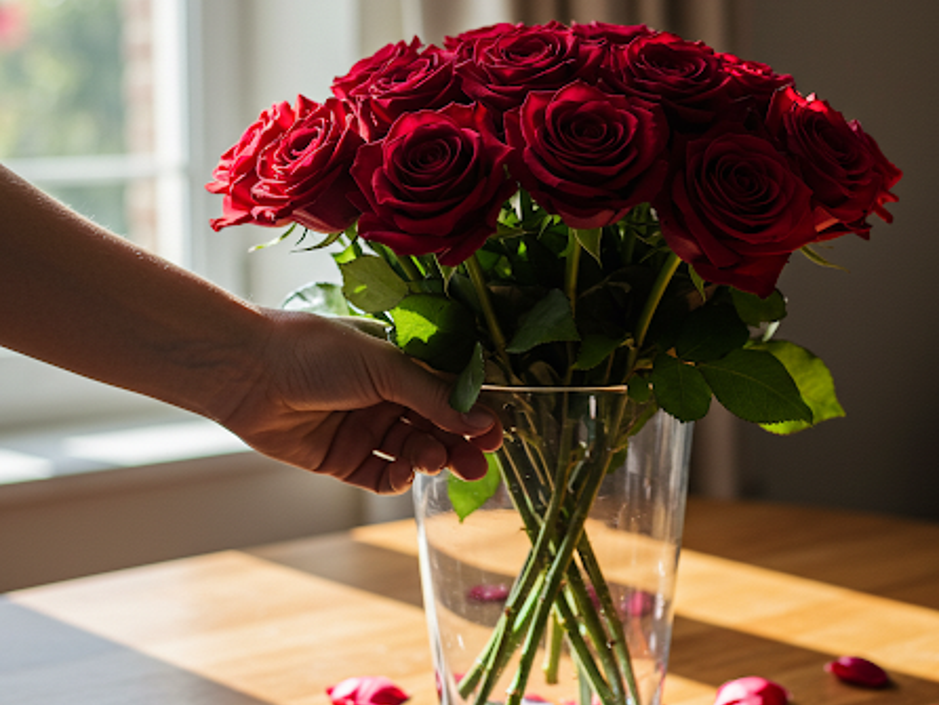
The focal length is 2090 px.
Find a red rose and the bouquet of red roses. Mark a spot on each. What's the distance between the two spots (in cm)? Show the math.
Red rose: pixel (737, 211), depth: about 103.9 cm
Bouquet of red roses: pixel (569, 245), depth: about 110.2 cm
Offset across the image: about 8.4 cm
Depth offset = 110.2 - 103.9 = 6.3 cm
Straight-line distance = sqrt(offset across the image^2 + depth offset^2) = sqrt(8.4^2 + 6.3^2) = 10.5 cm
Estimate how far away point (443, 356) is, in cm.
112.5
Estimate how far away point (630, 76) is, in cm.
107.6
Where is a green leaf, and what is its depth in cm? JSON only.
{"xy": [756, 388], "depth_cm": 110.1}
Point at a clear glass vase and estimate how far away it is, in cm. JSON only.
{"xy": [554, 594], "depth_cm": 114.7}
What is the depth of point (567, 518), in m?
1.14
